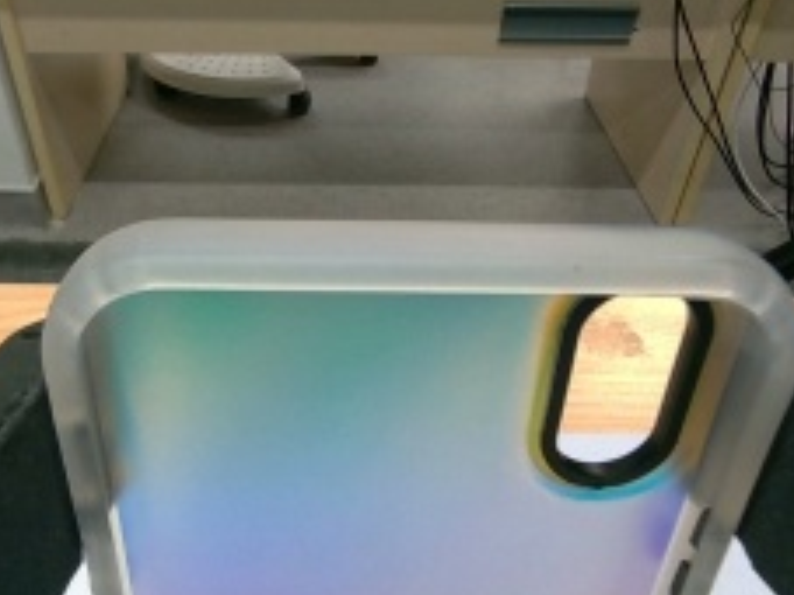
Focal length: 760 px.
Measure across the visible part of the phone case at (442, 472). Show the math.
Actual size ≈ 6.8 cm
Edges: (71, 472), (753, 472)
Size in the image = 753 - 71 = 682 px
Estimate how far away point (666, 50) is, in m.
1.232
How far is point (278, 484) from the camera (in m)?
0.080
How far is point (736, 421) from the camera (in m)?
0.074
